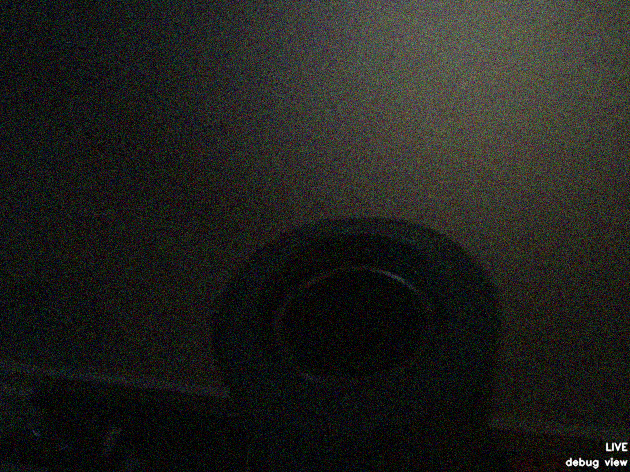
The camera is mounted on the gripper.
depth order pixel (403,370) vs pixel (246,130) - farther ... Pixel (246,130)
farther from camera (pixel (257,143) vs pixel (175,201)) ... Pixel (175,201)
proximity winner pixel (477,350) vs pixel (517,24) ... Pixel (477,350)
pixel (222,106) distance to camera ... 31 centimeters
